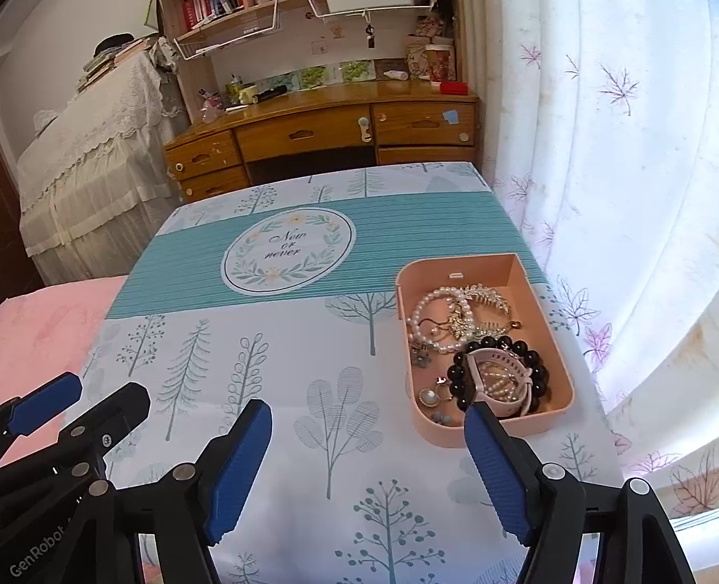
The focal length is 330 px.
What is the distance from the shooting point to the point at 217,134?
3.398 feet

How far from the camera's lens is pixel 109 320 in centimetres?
42.4

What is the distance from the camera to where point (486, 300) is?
0.318m

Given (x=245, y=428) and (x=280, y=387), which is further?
(x=280, y=387)

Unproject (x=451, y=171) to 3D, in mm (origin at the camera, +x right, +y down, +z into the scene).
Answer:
(176, -239, 583)

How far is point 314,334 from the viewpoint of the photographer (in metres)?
0.338

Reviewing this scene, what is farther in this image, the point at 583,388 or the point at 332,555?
the point at 583,388

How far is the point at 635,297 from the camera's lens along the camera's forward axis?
1.080 ft

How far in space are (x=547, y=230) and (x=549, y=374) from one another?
46.0 cm

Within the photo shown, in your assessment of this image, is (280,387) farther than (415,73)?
No

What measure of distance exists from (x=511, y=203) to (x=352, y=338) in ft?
2.165

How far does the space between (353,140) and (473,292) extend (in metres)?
0.896

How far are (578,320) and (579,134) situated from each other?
30.8cm

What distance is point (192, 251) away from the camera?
510 millimetres

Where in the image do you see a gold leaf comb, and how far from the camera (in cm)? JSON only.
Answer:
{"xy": [488, 296], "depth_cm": 31.9}

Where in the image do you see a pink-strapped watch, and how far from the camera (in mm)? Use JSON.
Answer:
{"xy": [499, 386], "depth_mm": 254}

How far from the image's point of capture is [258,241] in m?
0.489

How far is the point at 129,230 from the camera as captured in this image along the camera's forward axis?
1.232 meters

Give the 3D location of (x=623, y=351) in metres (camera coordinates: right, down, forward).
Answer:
(0.316, 0.062, 0.286)
